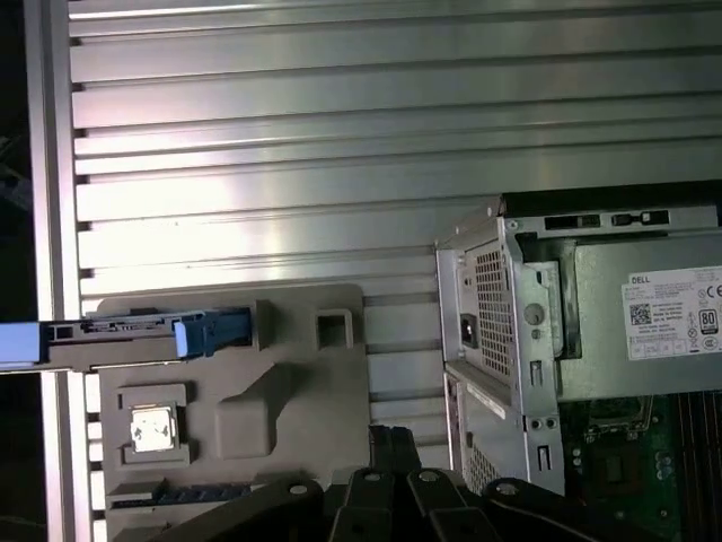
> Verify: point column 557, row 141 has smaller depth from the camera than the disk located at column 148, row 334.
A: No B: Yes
A
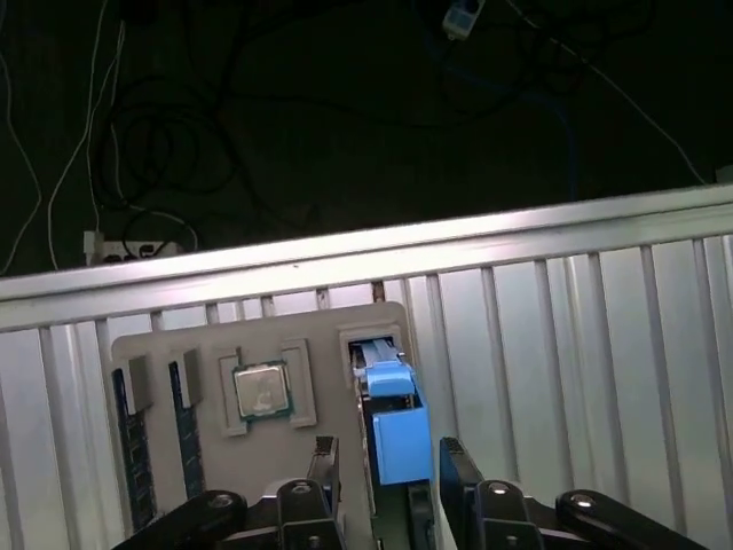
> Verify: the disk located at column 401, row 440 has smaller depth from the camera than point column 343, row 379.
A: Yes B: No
A
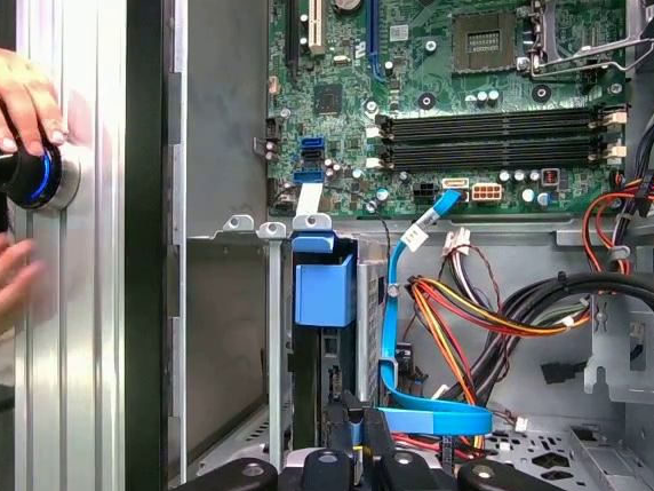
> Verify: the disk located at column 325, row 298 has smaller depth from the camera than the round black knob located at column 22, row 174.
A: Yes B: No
A
